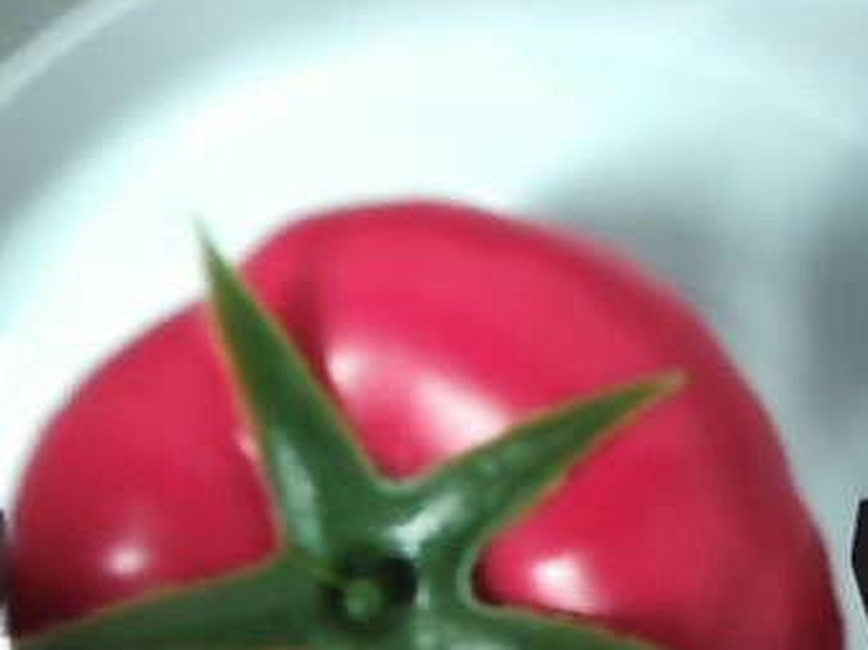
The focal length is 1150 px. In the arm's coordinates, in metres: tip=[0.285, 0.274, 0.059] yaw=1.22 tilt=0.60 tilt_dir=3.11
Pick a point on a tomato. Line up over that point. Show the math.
Tomato: pixel (410, 543)
Spot straight below the gripper: (439, 534)
Gap right in the picture ≈ 0.005 m (measured in the arm's xy plane; from this camera angle, the point appears left of the landing spot)
Gap up in the picture ≈ 0.001 m
Picture right, in the arm's axes = (cos(yaw), sin(yaw)) = (cos(1.22), sin(1.22)) = (0.344, 0.939)
Picture up, in the arm's axes = (-sin(yaw), cos(yaw)) = (-0.939, 0.344)
Move = gap right · picture right + gap up · picture up = 0.005 · (0.344, 0.939) + 0.001 · (-0.939, 0.344) = (0.001, 0.005) m
Goal = tip + move = (0.285, 0.274) + (0.001, 0.005) = (0.286, 0.279) m
Distance to move = √(0.001² + 0.005²) = 0.005 m
Lined up already (within 0.02 m)? 0.005 < 0.02, so yes
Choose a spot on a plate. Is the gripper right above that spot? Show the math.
Plate: pixel (615, 31)
Spot straight below the gripper: (439, 534)
Gap right in the picture ≈ 0.019 m
Gap up in the picture ≈ 0.064 m
Picture right, in the arm's axes = (cos(yaw), sin(yaw)) = (cos(1.22), sin(1.22)) = (0.344, 0.939)
Picture up, in the arm's axes = (-sin(yaw), cos(yaw)) = (-0.939, 0.344)
Move = gap right · picture right + gap up · picture up = 0.019 · (0.344, 0.939) + 0.064 · (-0.939, 0.344) = (-0.054, 0.040) m
Goal = tip + move = (0.285, 0.274) + (-0.054, 0.040) = (0.231, 0.314) m
Distance to move = √((-0.054)² + 0.040²) = 0.067 m
Lined up (within 0.02 m)? 0.067 ≥ 0.02, so no
